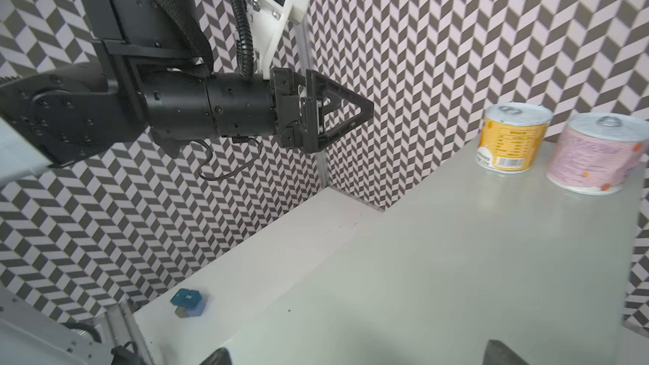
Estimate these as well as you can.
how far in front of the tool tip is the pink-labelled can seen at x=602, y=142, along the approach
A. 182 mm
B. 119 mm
A
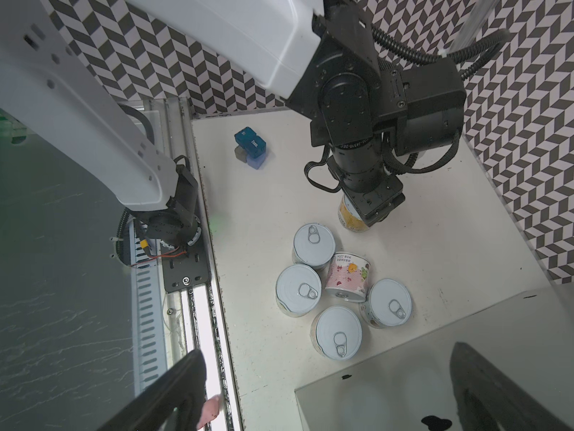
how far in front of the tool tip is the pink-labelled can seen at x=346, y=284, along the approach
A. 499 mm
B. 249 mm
B
